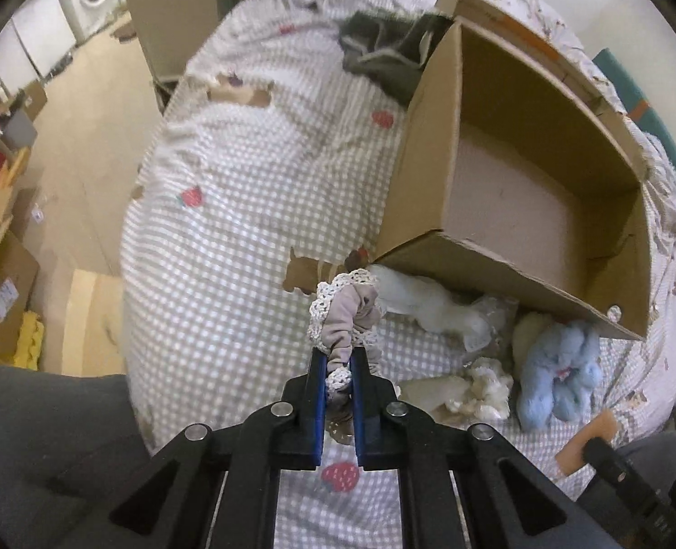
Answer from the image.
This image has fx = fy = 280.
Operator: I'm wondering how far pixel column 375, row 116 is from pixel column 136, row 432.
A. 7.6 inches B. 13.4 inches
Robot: B.
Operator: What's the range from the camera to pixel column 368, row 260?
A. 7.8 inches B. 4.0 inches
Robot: A.
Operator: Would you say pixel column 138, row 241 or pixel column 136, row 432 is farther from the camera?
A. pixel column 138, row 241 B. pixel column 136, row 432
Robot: A.
